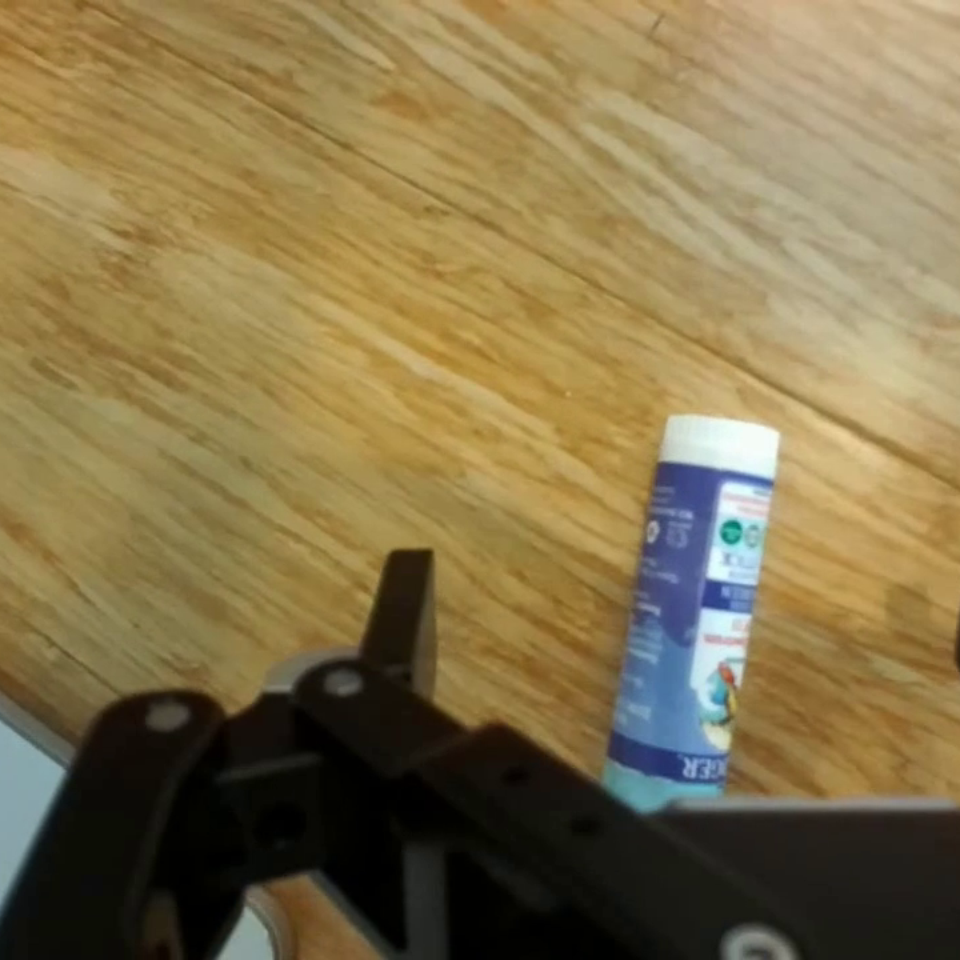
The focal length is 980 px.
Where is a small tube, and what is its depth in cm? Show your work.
Position in the image: (706, 518)
Edge pixels: (633, 606), (748, 625)
Size in the image = sqrt((748 - 633)^2 + (625 - 606)^2) = 117 px
Physical size: about 2.2 cm
Distance = focal length * physical size / size in the image = 980 * 2.2 / 117 = 18.4 cm
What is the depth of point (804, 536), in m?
0.203
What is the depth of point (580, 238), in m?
0.217
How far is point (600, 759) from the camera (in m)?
0.211
